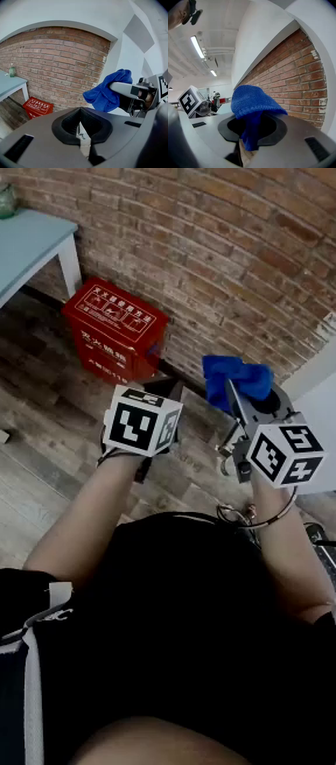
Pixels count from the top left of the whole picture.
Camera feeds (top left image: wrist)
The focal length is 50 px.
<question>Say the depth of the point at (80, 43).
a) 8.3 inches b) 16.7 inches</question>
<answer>b</answer>
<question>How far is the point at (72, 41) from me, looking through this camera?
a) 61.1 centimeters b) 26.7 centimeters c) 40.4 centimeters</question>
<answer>c</answer>
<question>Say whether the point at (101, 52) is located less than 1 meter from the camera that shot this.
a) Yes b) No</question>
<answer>a</answer>
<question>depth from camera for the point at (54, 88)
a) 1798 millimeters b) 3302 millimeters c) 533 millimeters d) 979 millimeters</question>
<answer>c</answer>
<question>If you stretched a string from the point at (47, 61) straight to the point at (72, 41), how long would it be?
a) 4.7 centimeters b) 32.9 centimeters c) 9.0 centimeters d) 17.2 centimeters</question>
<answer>b</answer>
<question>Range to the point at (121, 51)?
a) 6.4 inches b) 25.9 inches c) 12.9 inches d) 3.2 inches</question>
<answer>c</answer>
